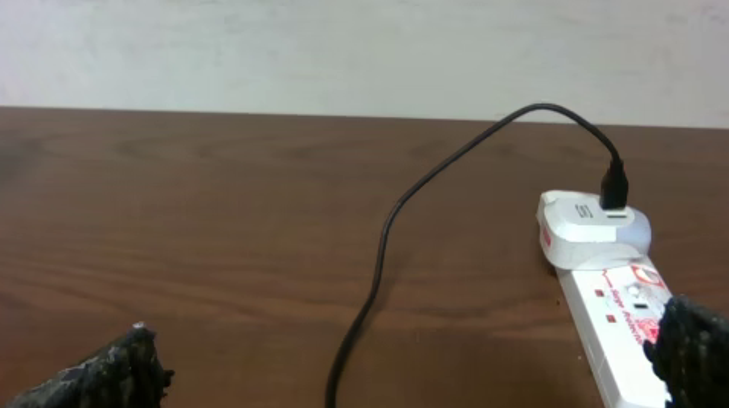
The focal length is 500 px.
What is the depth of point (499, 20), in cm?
55.6
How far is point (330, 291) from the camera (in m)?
0.352
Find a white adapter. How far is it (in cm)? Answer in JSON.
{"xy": [597, 241], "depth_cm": 32.2}
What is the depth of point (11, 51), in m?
0.619
